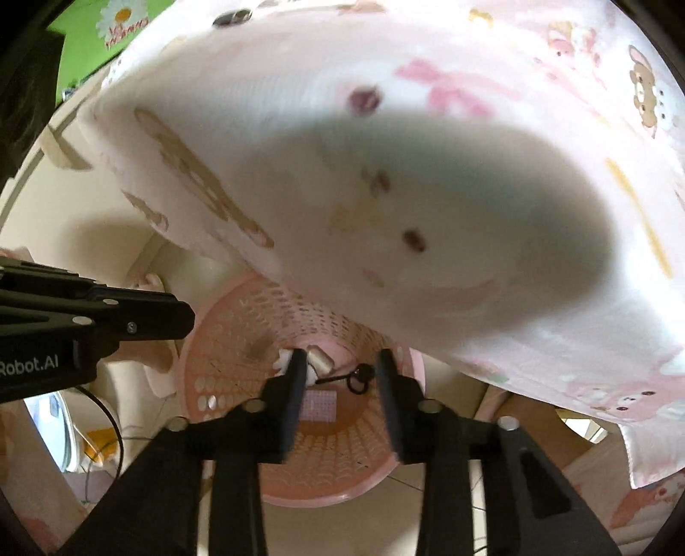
<question>How far away from the viewer does the patterned tablecloth @ <428, 171> sit? (in centimetres) Number only.</question>
<answer>3.8</answer>
<question>How far away from the viewer does the surface at <223, 453> sit? (in centimetres) Number only.</question>
<answer>5.5</answer>
<question>How far away from the viewer does the surface at <188, 180> sit? (in centimetres) Number only.</question>
<answer>10.5</answer>
<question>How far away from the viewer does the surface at <224, 342> sit? (in centimetres) Number only.</question>
<answer>27.7</answer>
